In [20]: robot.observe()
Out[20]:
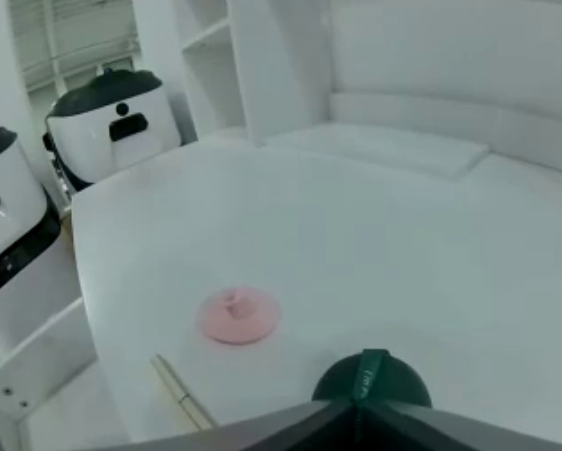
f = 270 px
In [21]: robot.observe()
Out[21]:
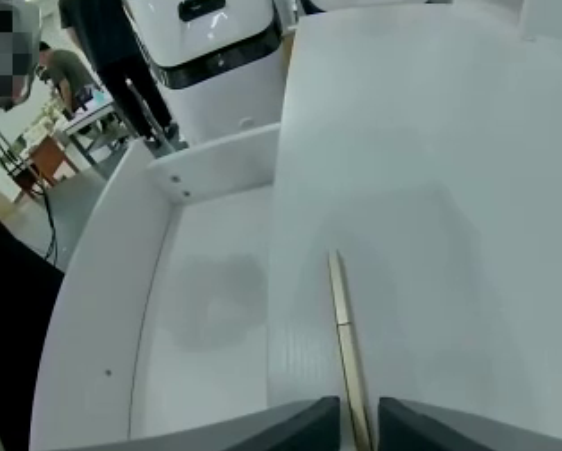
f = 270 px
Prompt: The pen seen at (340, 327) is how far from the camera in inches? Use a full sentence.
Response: Along the camera's viewing axis, the pen seen at (340, 327) is 4.7 inches out.

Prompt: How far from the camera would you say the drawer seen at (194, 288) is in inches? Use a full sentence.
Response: The drawer seen at (194, 288) is at a depth of 13.3 inches.

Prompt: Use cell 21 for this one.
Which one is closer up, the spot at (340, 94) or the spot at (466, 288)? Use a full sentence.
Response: Between the spot at (340, 94) and the spot at (466, 288), the one more in the foreground is the spot at (466, 288).

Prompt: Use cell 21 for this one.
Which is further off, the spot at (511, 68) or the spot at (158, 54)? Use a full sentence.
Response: Looking at the spot at (511, 68) and the spot at (158, 54), the one further back is the spot at (158, 54).

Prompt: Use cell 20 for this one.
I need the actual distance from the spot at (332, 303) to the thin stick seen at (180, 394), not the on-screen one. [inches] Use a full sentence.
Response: Measured in 3D, the distance from the spot at (332, 303) to the thin stick seen at (180, 394) is 4.3 inches.

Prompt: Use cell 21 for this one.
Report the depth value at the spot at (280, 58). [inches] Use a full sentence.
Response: The spot at (280, 58) lies at roughly 42.5 inches from the camera.

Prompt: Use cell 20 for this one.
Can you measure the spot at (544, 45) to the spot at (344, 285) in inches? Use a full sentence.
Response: The spot at (544, 45) and the spot at (344, 285) are 19.2 inches apart.

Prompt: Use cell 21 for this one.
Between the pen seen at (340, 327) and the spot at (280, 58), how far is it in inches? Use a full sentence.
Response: The straight-line distance between the spot at (280, 58) and the pen seen at (340, 327) is 47.9 inches.

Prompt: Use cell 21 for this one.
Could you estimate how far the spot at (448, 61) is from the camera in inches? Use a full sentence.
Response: The z-distance from the camera to the spot at (448, 61) is 10.3 inches.

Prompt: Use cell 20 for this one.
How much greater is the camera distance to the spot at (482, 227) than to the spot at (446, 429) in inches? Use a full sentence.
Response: How much farther the spot at (482, 227) is than the spot at (446, 429) from the camera: 5.9 inches.

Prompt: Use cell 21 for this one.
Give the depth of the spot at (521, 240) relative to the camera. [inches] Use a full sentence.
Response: Measured from the camera, the spot at (521, 240) is 4.4 inches away.

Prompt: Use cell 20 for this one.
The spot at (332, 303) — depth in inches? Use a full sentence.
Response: The range from the camera to the spot at (332, 303) is 6.7 inches.

